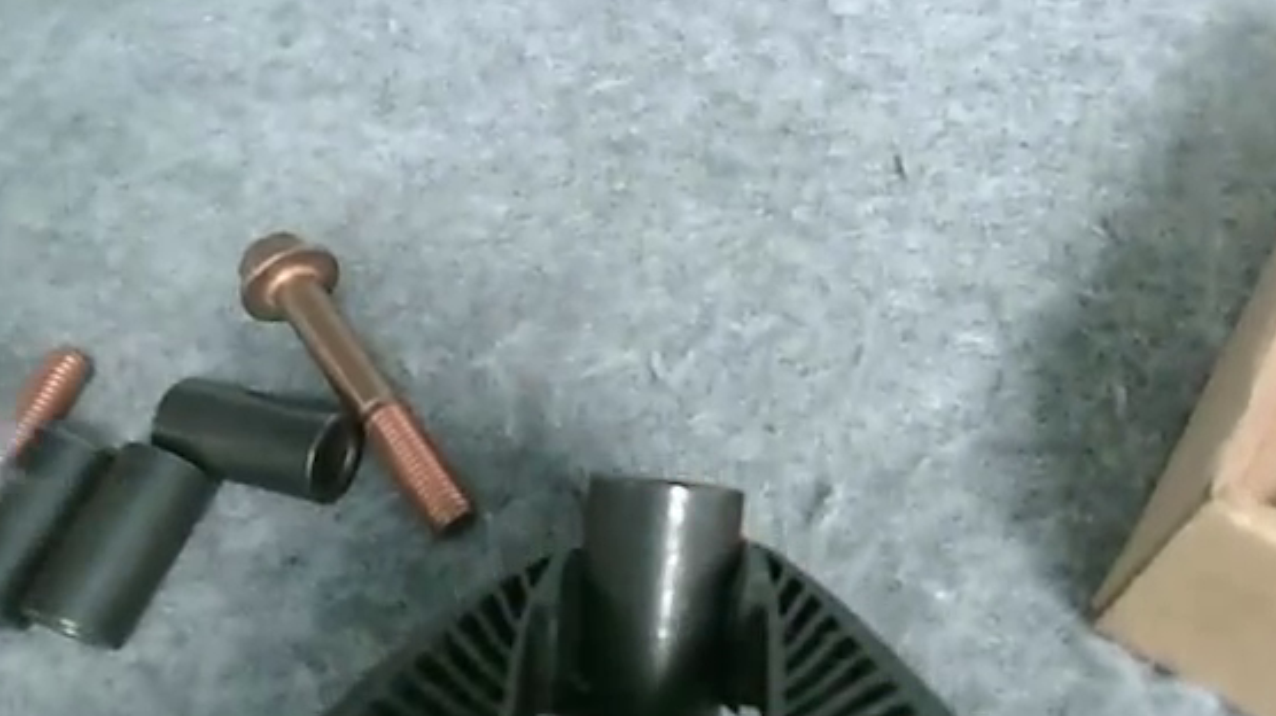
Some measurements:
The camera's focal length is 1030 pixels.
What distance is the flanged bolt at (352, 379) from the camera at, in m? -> 0.199 meters.
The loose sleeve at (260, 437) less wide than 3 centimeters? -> Yep.
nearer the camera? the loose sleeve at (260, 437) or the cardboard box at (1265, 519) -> The cardboard box.
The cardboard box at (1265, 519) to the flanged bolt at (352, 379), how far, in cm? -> 15.6 centimeters.
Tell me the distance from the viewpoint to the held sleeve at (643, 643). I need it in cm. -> 11.9 centimeters.
